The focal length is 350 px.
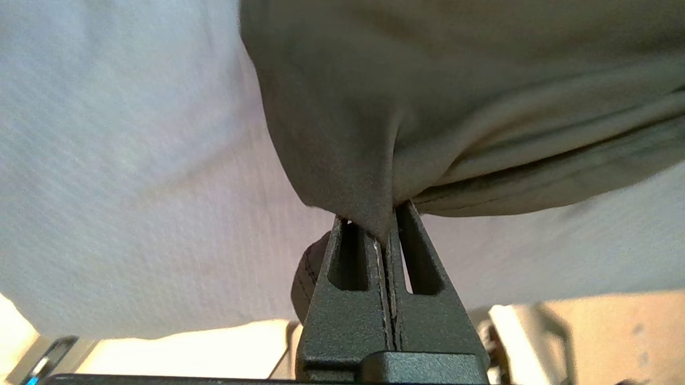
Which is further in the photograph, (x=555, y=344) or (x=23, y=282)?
(x=555, y=344)

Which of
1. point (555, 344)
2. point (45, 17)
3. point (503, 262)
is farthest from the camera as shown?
point (555, 344)

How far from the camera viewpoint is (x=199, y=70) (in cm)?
22.4

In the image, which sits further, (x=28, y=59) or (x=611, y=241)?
(x=611, y=241)

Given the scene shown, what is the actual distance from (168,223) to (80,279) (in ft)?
0.266

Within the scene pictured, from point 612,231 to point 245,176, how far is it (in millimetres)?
283

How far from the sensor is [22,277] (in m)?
0.249

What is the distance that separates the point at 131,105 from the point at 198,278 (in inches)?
4.85

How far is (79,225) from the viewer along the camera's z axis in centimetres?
23.3

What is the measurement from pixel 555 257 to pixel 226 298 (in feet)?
0.847

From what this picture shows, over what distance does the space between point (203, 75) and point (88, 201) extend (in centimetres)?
11.3

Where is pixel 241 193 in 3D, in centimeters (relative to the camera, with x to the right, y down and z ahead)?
(-6.8, -0.2, 23.4)

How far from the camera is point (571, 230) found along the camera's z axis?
26.8 cm

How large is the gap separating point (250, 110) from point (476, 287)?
0.735 ft

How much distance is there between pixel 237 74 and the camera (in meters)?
0.226

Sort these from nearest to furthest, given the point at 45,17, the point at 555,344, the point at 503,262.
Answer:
the point at 45,17
the point at 503,262
the point at 555,344

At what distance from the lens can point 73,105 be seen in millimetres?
221

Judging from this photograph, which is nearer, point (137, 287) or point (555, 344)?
point (137, 287)

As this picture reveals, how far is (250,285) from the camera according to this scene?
0.828 ft

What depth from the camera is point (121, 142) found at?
0.735ft

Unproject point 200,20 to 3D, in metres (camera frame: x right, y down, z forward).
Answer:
(-0.091, -0.113, 0.223)

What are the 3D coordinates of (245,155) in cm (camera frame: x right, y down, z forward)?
(-6.4, -2.7, 23.0)

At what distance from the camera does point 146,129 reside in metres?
0.224
